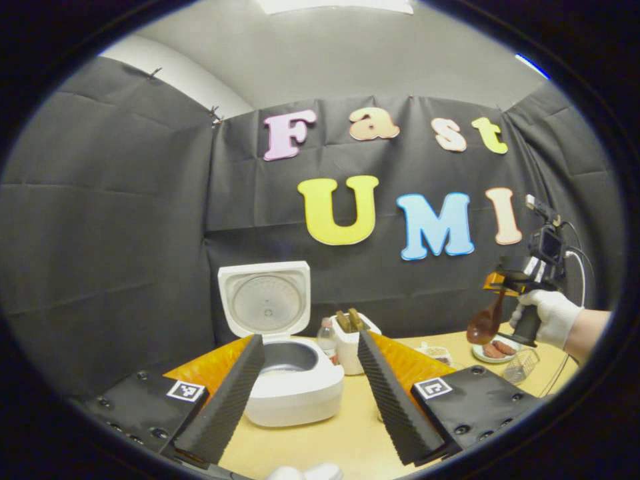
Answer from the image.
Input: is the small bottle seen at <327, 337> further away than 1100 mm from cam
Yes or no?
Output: No
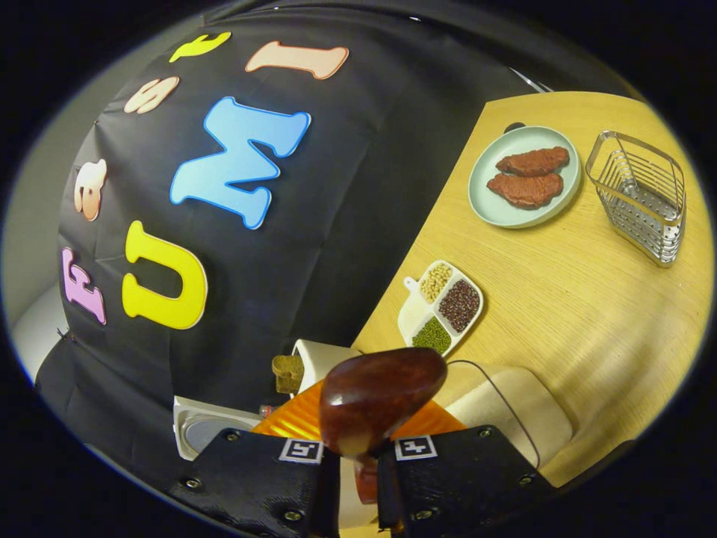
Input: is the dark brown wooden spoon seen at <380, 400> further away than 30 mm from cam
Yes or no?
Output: Yes
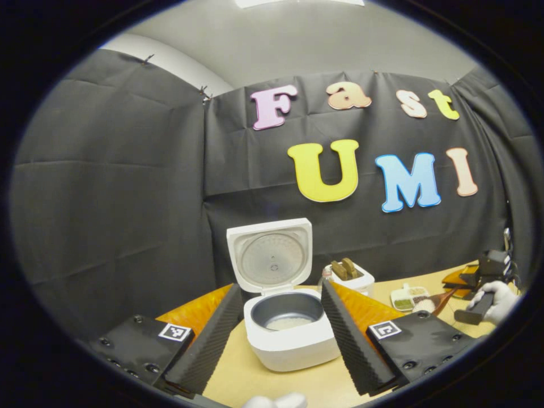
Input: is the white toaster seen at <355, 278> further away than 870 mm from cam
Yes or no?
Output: No
